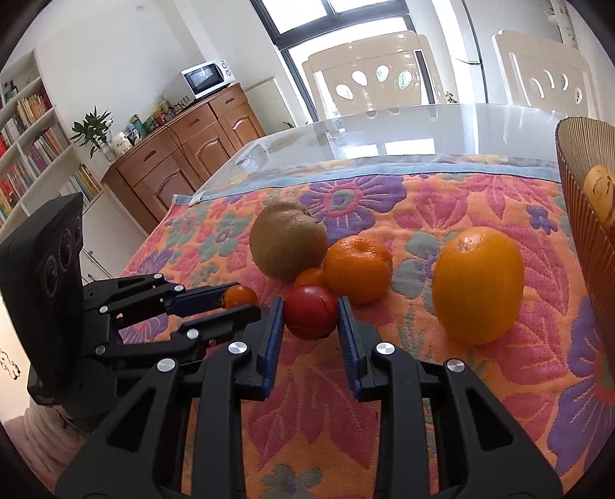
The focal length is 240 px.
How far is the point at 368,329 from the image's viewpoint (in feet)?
0.31

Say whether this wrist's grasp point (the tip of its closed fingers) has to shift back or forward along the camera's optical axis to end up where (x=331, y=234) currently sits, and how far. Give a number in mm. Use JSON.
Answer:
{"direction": "forward", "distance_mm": 67}

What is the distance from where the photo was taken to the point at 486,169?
0.558 ft

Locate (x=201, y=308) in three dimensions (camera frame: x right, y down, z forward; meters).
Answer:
(-0.076, 0.045, 0.156)

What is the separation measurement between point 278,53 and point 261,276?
1.90 metres

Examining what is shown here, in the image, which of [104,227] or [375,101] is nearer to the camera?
[375,101]

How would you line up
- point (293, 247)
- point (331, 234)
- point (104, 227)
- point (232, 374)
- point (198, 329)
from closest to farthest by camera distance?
point (232, 374)
point (198, 329)
point (293, 247)
point (331, 234)
point (104, 227)

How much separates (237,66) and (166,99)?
64.6 centimetres

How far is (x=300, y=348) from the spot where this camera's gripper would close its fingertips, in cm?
2.8

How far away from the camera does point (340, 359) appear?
4.85 inches

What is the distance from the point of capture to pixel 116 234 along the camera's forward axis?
1153mm

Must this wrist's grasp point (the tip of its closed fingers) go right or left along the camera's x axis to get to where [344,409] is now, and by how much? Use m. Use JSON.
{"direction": "right", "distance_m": 0.018}

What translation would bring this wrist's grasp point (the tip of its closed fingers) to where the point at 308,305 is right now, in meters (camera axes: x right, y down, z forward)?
(0.000, -0.008, -0.019)

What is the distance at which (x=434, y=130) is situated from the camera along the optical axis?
0.922ft

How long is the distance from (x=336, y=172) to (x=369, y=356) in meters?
0.23

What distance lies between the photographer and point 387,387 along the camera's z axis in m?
0.06

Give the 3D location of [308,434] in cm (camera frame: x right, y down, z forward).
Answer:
(0.0, 9.9, 9.7)

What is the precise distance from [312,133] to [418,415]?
1.596ft

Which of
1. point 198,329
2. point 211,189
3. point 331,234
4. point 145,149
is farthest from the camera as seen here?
point 145,149

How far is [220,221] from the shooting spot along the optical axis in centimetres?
29.1

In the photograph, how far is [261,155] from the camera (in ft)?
1.52

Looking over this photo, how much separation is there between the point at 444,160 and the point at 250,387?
0.869 feet

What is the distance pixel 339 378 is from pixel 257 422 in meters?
0.06

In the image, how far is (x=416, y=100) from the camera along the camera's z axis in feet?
1.60

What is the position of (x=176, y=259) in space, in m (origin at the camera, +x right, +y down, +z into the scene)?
(-0.172, 0.017, 0.277)

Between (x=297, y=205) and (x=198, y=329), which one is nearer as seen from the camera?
(x=198, y=329)
